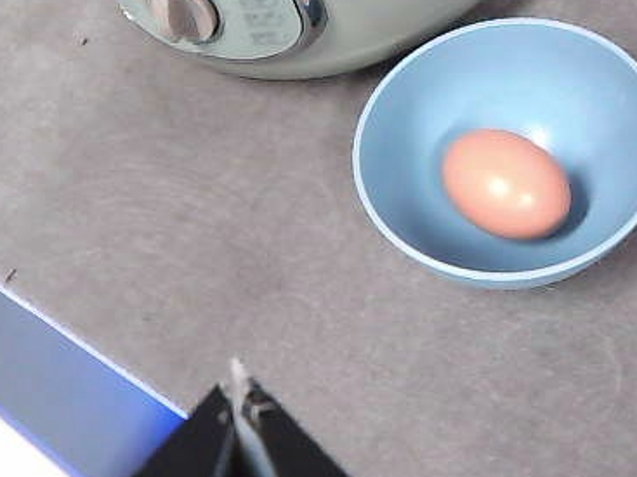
If the plate at column 417, row 184 must leave the photo by the nearest side, which way does it travel, right or left?
right
Scanning the photo from its right edge to its left, does the centre come before or after the plate at column 417, row 184?
after
